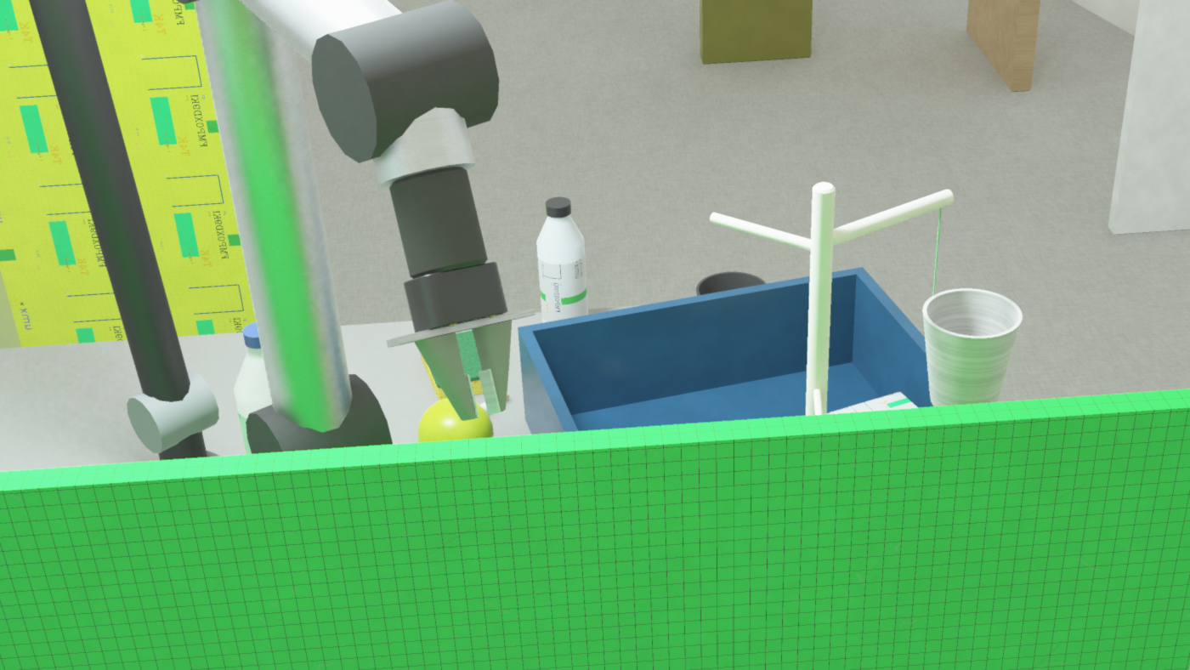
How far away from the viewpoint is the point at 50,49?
140.0 cm

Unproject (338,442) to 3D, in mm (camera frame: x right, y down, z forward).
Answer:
(-229, 96, 1397)

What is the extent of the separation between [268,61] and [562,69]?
3.749 meters

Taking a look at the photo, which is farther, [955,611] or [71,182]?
[71,182]

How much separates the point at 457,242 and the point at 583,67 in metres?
3.902

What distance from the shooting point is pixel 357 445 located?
1409 millimetres

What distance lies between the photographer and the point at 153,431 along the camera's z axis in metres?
1.562

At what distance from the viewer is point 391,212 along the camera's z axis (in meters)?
4.109

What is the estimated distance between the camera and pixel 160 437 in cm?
155.6

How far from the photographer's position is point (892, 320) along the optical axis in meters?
1.672

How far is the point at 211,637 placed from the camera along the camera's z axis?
1.003 meters

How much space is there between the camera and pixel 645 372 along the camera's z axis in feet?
5.711

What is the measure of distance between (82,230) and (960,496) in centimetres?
232.3

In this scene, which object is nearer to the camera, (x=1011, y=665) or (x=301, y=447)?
(x=1011, y=665)

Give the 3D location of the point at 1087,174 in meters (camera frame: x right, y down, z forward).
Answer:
(1.299, -0.422, 4.115)

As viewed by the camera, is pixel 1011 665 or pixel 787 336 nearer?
pixel 1011 665

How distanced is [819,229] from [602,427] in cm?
54.0
